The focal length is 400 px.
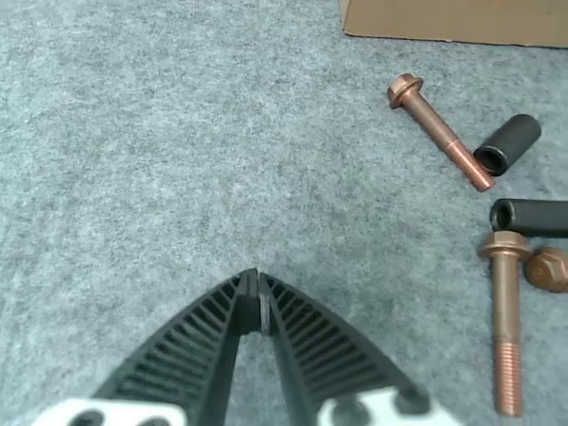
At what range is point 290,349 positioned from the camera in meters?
0.092

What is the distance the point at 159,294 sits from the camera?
16.9 centimetres

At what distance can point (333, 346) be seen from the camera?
0.305ft

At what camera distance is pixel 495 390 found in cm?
15.9

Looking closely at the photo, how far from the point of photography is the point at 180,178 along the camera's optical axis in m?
0.195

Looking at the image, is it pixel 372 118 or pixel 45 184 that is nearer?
pixel 45 184

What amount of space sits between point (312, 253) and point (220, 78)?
4.53 inches

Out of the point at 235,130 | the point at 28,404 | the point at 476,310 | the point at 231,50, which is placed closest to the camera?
the point at 28,404

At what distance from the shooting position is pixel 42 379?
0.494 ft

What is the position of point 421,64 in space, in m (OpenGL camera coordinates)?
(0.084, 0.090, -0.244)

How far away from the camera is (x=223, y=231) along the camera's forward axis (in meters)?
0.184

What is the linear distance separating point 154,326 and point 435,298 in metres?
0.120

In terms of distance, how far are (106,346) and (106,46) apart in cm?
16.7

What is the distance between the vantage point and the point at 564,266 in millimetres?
170

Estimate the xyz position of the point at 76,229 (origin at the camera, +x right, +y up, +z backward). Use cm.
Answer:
(-9.2, -0.7, -17.9)

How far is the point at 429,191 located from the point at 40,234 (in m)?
0.183

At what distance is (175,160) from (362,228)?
9.8 cm

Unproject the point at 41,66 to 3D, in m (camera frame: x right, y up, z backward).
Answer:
(-0.133, 0.081, -0.220)

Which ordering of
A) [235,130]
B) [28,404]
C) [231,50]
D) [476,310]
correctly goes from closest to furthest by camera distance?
[28,404]
[476,310]
[235,130]
[231,50]

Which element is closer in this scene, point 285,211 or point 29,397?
point 29,397

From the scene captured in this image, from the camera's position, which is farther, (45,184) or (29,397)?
(45,184)

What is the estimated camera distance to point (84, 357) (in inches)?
6.11
